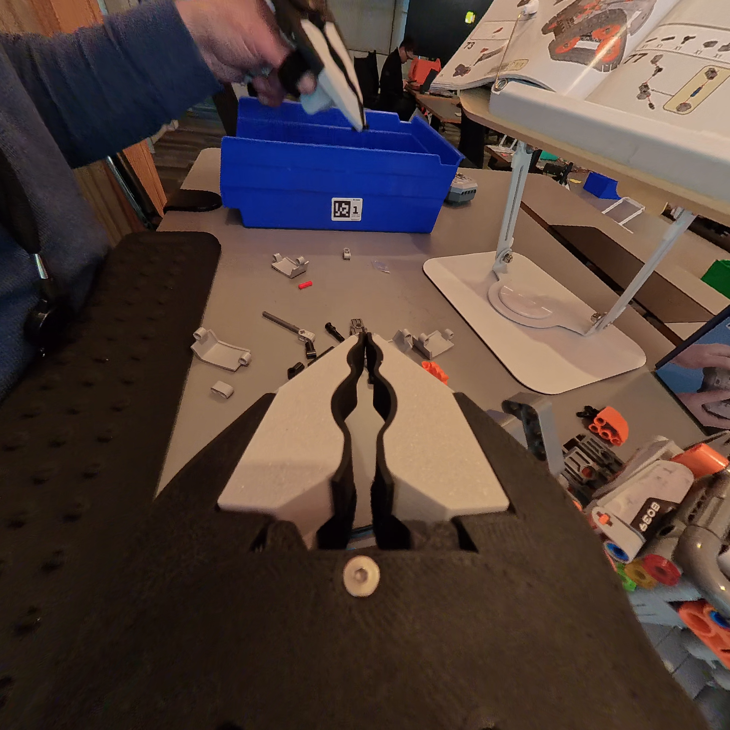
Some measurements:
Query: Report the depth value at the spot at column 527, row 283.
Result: 38.2 centimetres
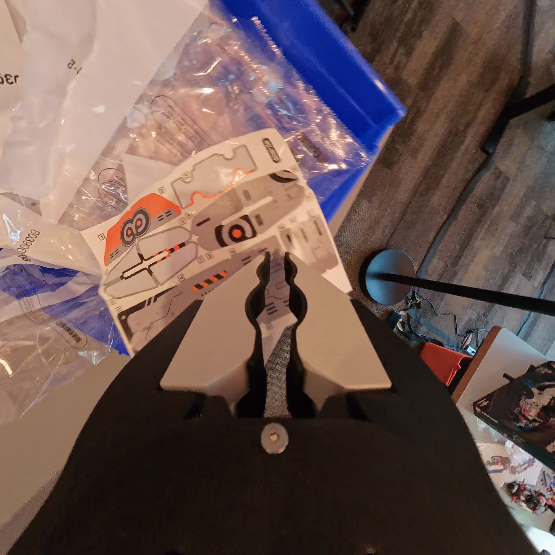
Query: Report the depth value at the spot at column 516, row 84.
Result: 159.2 centimetres
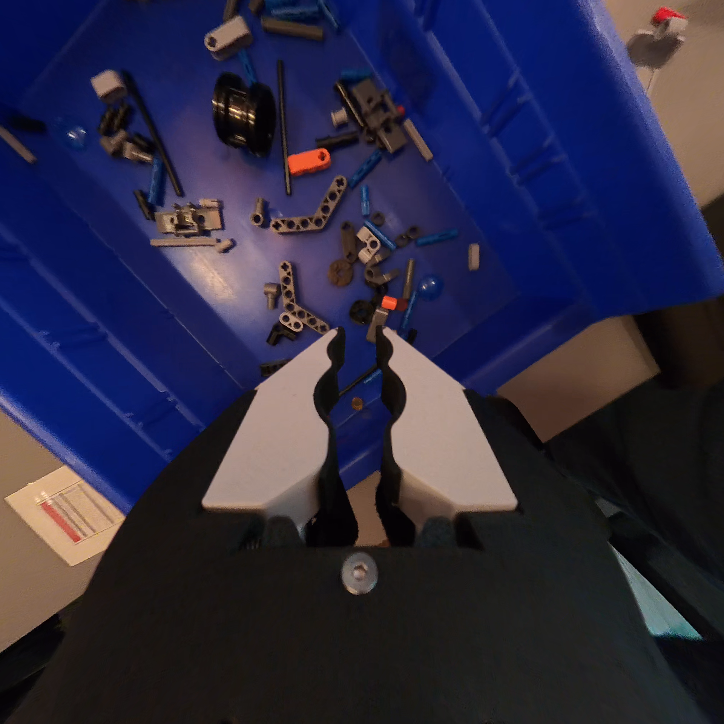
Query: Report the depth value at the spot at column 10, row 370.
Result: 11.1 centimetres
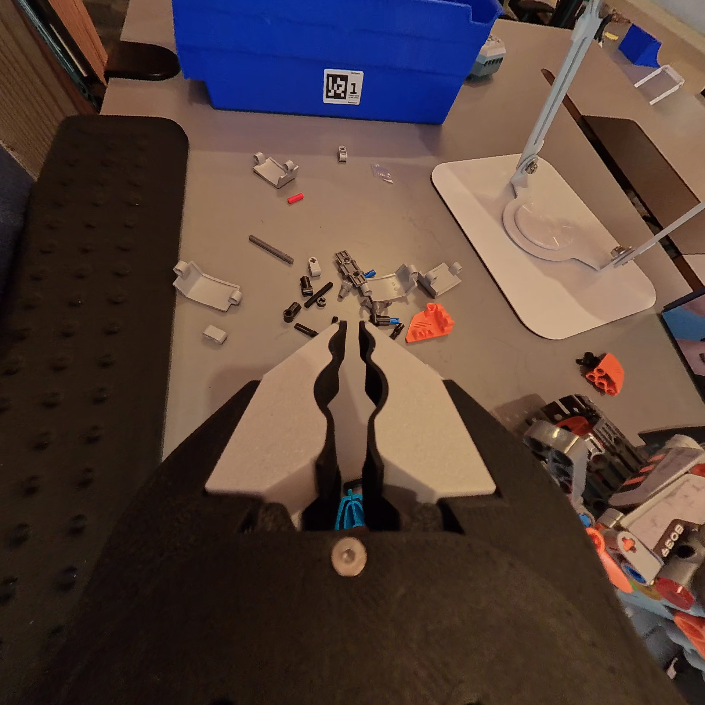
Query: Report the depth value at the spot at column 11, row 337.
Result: 17.4 centimetres
